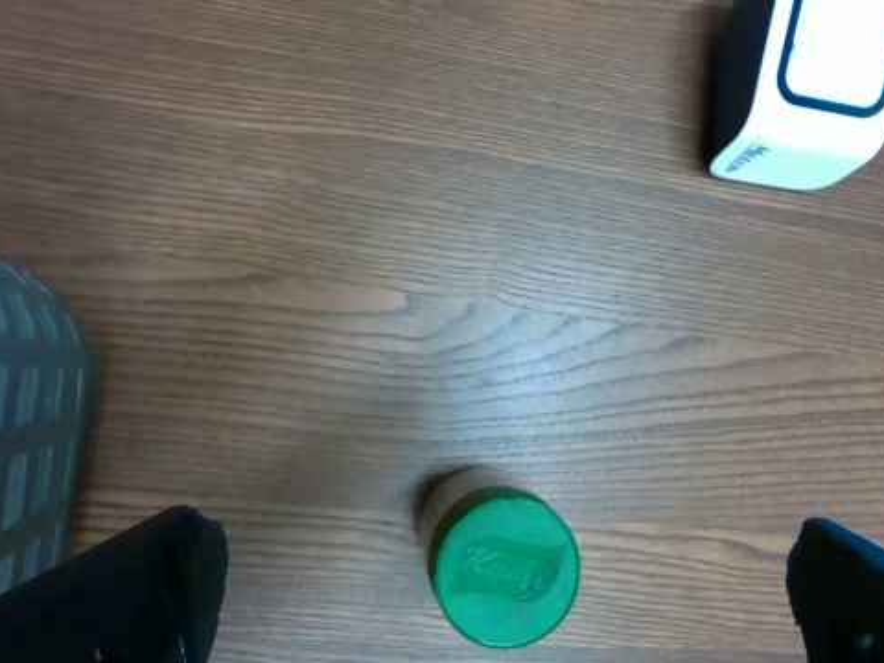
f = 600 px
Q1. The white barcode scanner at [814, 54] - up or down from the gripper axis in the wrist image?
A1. Up.

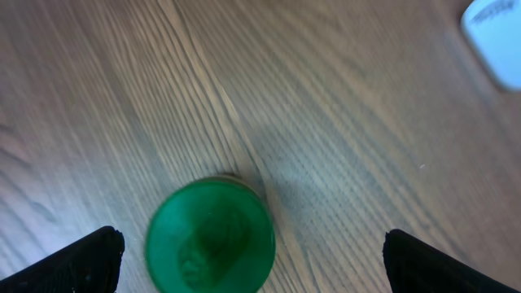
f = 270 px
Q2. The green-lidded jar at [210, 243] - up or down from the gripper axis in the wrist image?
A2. Down.

